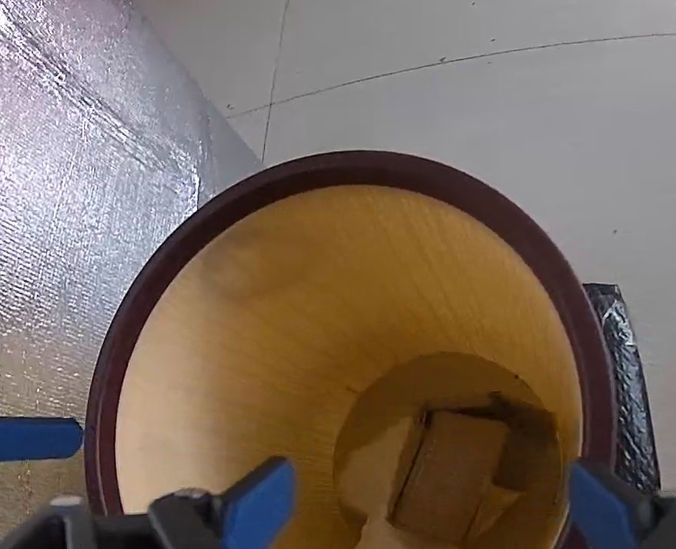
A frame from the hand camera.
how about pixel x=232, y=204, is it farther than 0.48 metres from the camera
No

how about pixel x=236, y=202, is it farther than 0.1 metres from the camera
Yes

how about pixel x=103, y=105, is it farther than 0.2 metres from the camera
Yes

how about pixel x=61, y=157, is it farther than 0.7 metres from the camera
No

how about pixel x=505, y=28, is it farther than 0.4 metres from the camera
Yes

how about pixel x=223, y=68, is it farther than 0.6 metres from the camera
Yes

